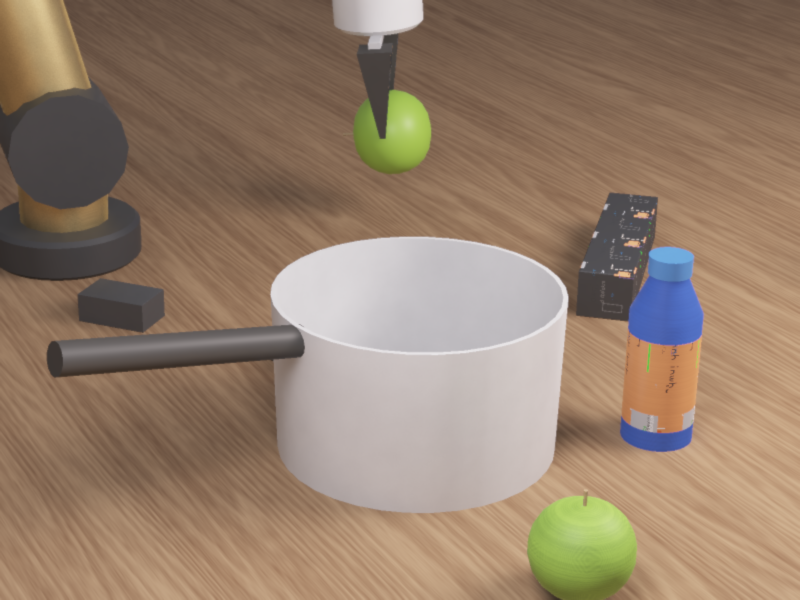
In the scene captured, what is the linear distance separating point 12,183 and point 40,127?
0.288m

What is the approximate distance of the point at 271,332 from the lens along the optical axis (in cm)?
105.8

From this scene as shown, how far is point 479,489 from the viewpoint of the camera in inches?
42.82

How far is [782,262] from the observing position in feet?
4.892

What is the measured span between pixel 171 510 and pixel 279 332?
0.452ft

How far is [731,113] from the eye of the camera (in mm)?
1902

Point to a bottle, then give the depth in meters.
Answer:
[662, 355], 1.136 meters

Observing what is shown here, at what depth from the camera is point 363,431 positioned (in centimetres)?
106.7

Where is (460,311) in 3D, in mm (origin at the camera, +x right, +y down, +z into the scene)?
(45, 8, 1232)

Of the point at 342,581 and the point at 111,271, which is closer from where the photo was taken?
the point at 342,581

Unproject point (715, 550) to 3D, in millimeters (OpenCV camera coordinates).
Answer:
(198, 157, 1049)

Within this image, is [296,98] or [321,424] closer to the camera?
[321,424]

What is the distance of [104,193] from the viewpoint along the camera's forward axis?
1.416 m

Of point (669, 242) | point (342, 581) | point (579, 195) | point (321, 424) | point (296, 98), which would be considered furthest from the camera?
point (296, 98)

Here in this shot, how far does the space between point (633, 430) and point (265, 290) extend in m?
0.384

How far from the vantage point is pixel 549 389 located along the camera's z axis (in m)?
1.105

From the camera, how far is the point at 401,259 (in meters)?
1.222

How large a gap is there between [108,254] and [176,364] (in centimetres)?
43.7

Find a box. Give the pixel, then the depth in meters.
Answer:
[617,257], 1.388 meters
